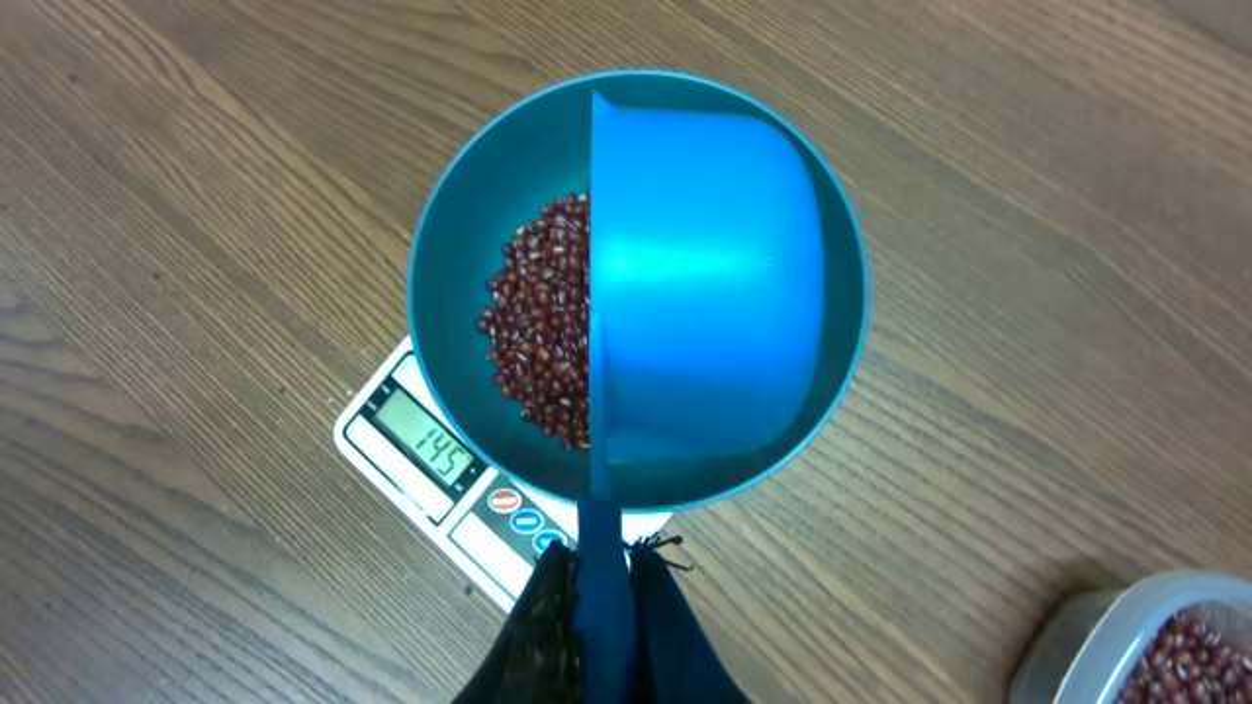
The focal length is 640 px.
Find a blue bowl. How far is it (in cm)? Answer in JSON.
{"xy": [523, 163], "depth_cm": 27.0}
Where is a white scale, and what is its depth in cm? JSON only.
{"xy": [490, 519], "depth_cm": 29.9}
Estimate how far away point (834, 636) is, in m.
0.300
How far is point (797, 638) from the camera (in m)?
0.301
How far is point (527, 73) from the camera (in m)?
0.363
